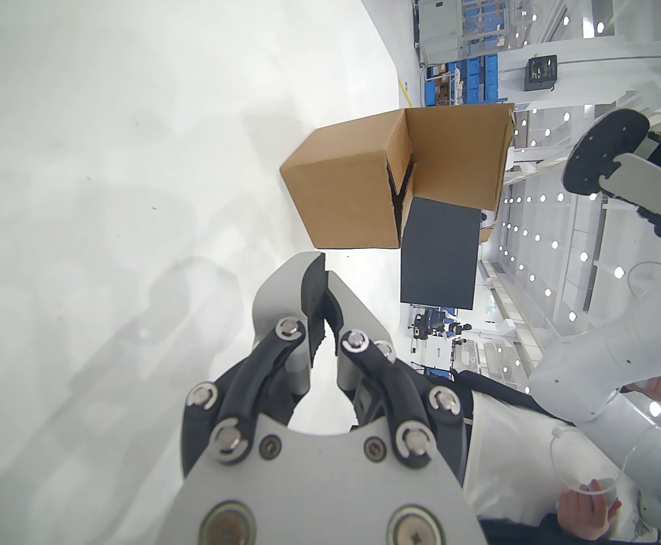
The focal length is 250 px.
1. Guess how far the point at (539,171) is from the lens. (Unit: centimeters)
approx. 595.2 cm
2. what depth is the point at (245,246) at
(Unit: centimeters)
approx. 16.5 cm
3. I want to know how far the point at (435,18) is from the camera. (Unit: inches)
approx. 164.1 in
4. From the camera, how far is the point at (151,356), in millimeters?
approx. 114 mm
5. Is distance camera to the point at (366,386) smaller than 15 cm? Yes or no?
yes
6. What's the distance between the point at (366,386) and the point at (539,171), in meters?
approx. 8.511 m
